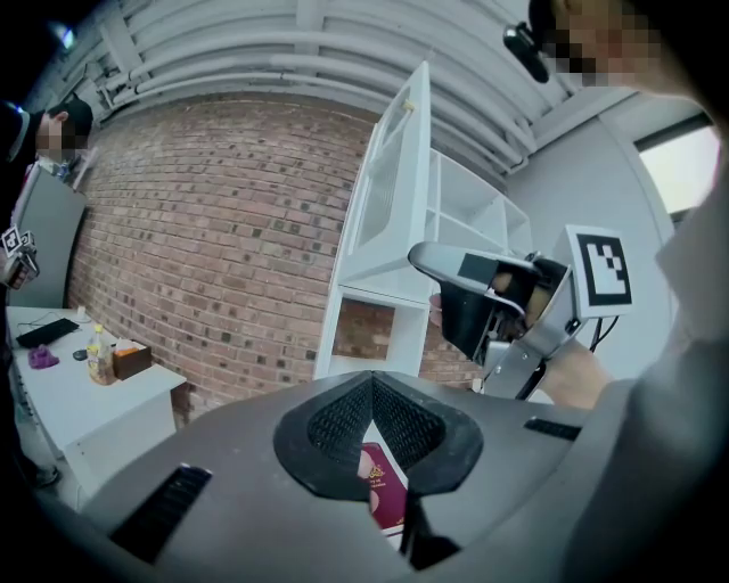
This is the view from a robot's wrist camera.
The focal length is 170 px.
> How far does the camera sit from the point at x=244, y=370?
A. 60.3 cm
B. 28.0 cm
A
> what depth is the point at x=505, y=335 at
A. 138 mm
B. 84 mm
A
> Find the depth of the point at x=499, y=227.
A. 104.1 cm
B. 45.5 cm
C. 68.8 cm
C
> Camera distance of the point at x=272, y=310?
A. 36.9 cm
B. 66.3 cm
B
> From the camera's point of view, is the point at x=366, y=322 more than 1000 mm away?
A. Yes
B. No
B
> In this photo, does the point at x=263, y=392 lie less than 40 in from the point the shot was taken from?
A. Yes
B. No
A
